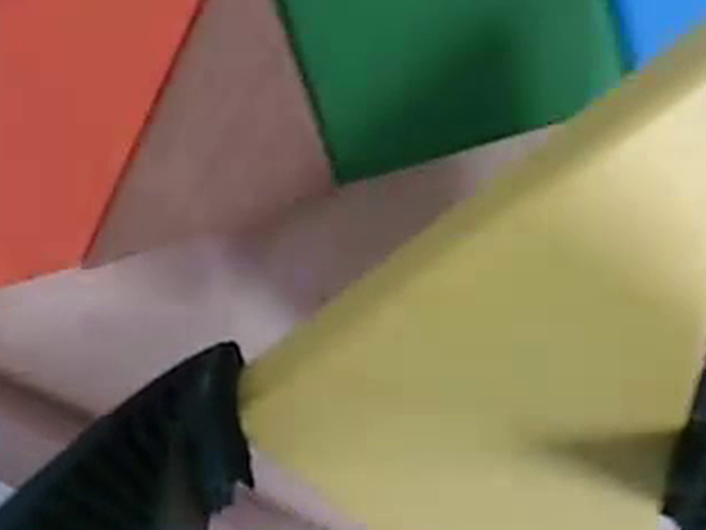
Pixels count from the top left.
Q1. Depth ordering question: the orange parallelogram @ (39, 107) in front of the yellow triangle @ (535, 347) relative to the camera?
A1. no

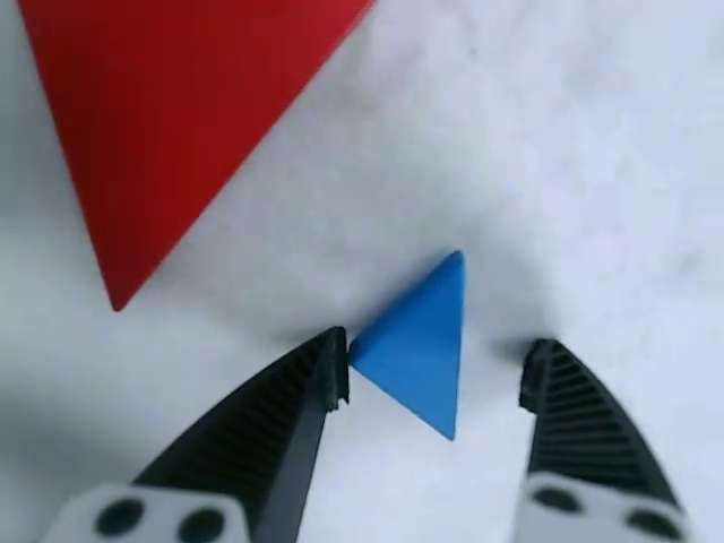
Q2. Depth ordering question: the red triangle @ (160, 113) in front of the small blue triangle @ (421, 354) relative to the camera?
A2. yes

